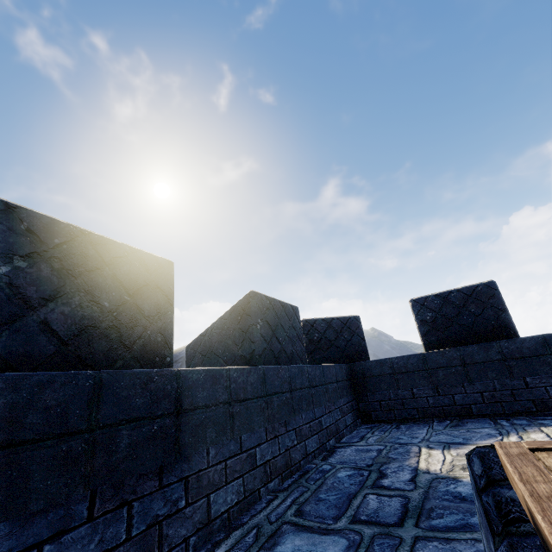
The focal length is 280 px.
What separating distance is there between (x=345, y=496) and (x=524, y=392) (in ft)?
11.5

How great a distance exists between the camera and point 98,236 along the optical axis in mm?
1960

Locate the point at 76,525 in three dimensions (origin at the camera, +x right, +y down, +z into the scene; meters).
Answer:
(-0.87, 1.09, 1.20)

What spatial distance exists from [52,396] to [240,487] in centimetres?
151

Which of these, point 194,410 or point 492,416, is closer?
point 194,410

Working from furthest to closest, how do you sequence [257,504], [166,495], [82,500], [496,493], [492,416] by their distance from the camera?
[492,416]
[496,493]
[257,504]
[166,495]
[82,500]

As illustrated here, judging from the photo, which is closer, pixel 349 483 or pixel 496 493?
pixel 349 483

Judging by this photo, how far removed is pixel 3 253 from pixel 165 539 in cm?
177

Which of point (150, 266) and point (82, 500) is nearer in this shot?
point (82, 500)

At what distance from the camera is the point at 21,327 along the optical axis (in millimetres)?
1452

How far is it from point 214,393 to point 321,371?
2.22m

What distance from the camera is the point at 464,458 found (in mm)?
2520

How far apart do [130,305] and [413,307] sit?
4.78 m

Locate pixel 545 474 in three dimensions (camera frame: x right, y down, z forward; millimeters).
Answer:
(1849, 1364, 1894)

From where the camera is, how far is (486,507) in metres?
2.52

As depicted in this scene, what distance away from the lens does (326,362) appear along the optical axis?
5.40 m

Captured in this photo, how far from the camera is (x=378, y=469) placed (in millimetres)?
2529

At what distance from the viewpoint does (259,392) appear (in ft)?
8.44

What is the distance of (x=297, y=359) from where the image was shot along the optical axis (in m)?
4.05

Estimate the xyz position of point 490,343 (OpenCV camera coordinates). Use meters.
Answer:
(3.26, 1.03, 4.20)

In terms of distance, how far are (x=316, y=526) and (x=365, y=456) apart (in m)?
1.51

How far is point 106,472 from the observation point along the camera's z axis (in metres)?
1.35

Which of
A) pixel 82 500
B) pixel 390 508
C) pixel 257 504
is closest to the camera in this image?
pixel 82 500
